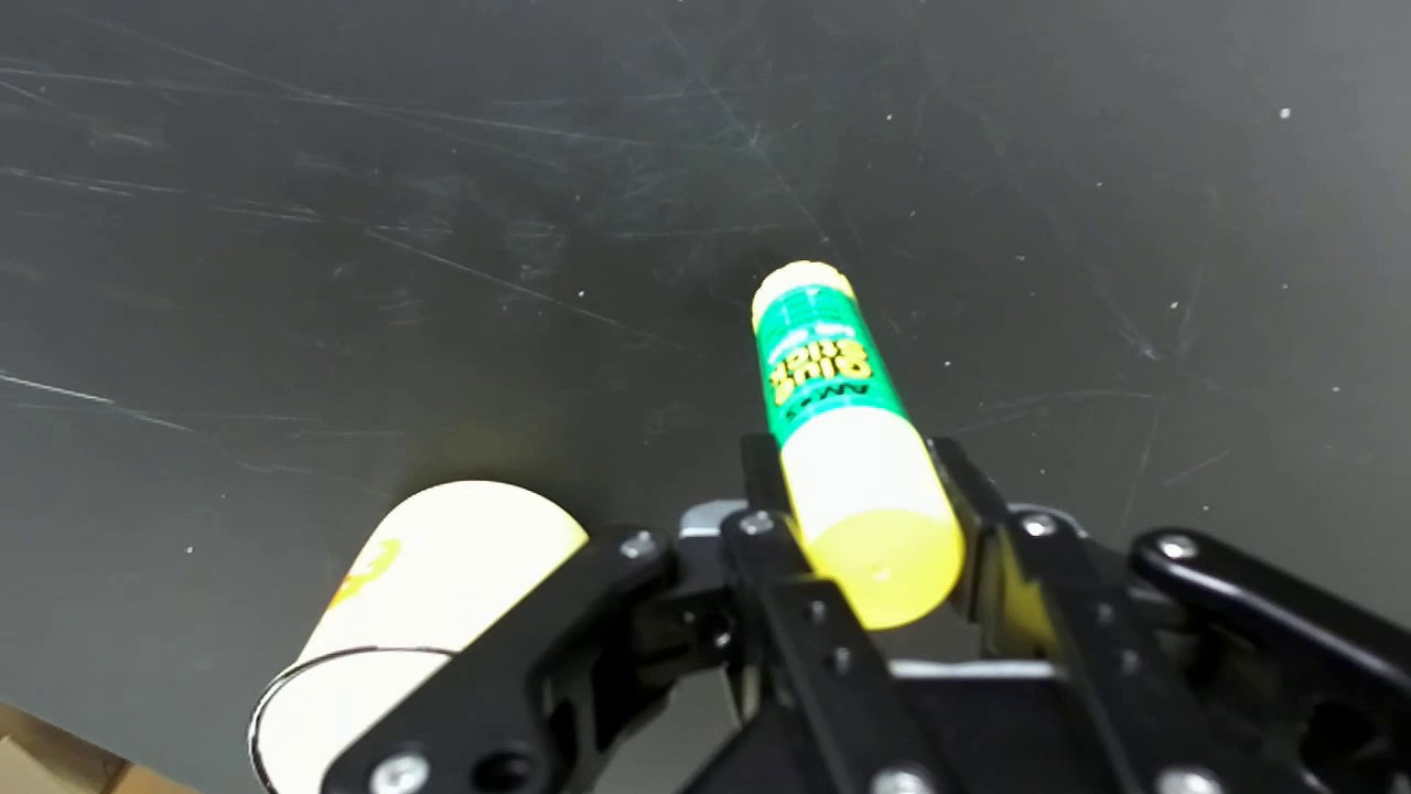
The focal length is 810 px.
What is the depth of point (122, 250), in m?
0.245
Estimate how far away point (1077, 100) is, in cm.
22.8
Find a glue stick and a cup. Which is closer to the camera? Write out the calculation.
Glue stick: pixel (879, 527), depth ≈ 13.7 cm
Cup: pixel (472, 542), depth ≈ 25.1 cm
Depths: 13.7 < 25.1
Closer: glue stick
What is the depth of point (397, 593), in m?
0.225
